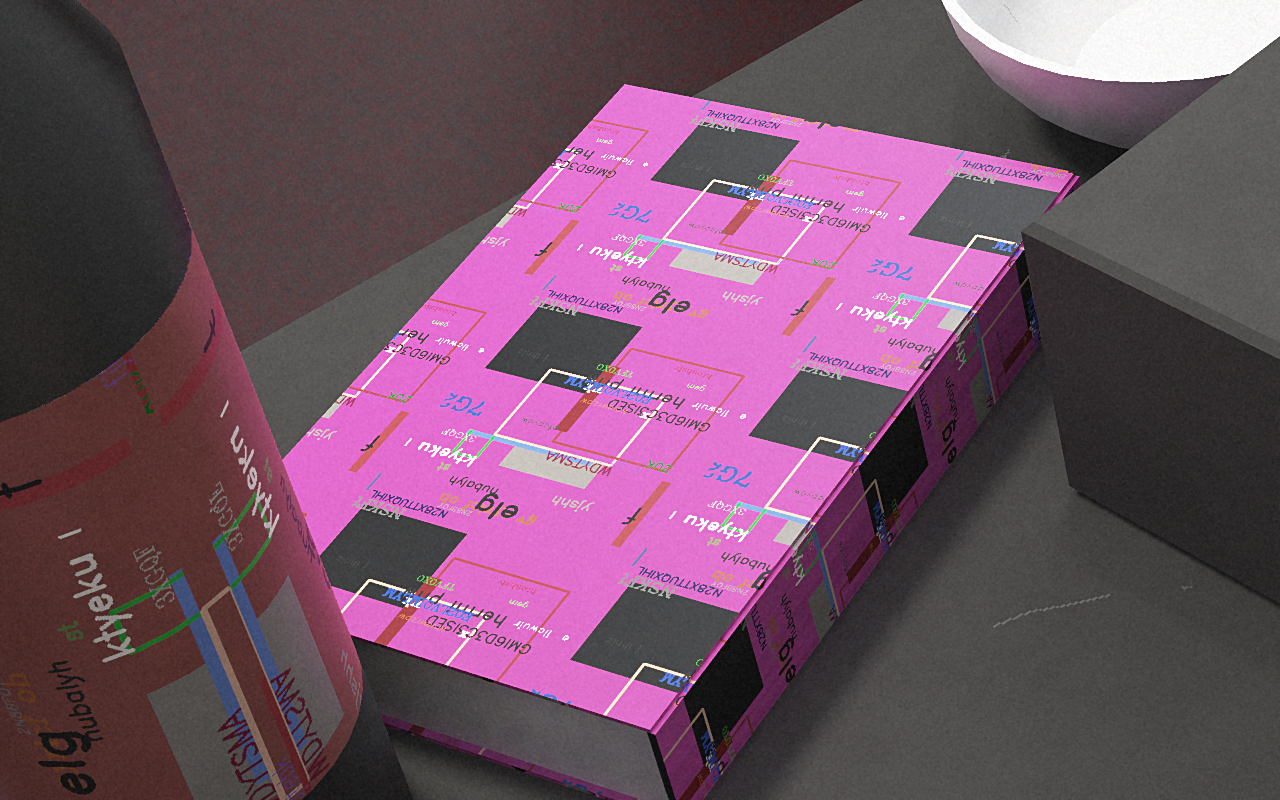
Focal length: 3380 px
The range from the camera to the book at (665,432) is 0.71 m.
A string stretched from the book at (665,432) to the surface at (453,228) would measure 1.56 m.
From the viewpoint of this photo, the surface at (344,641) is 0.65 m away.
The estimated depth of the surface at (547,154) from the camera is 2.30 m.
